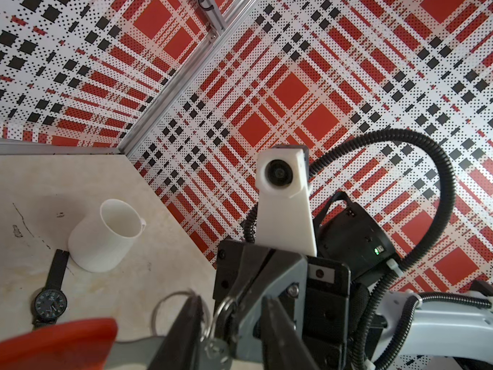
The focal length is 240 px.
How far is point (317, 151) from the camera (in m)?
0.667
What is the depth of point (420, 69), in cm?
59.6
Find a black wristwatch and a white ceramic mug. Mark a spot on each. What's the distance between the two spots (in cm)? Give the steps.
Black wristwatch: at (49, 305), depth ~ 32.3 cm
White ceramic mug: at (101, 239), depth ~ 38.3 cm
Difference in the image plane ~ 7.7 cm
Depth difference = 38.3 - 32.3 = 6.0 cm
Total distance = sqrt(difference in the image plane**2 + depth difference**2) = sqrt(7.7**2 + 6.0**2) = 9.8 cm
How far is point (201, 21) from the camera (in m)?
0.626
